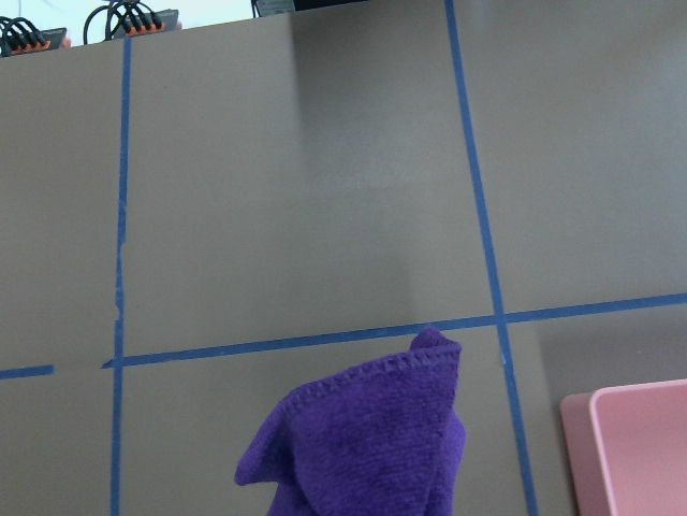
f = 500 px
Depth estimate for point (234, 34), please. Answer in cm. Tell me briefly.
In this image, the depth of point (234, 34) is roughly 61.7 cm.
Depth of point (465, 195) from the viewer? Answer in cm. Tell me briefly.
The camera sees point (465, 195) at a depth of 54.2 cm.
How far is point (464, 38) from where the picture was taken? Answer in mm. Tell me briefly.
The camera is separated from point (464, 38) by 587 mm.
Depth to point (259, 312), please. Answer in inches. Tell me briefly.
Measured from the camera, point (259, 312) is 20.9 in away.
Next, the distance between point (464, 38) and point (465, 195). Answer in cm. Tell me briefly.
The distance separating point (464, 38) and point (465, 195) is roughly 19.7 cm.
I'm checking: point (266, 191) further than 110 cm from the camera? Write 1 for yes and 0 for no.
0
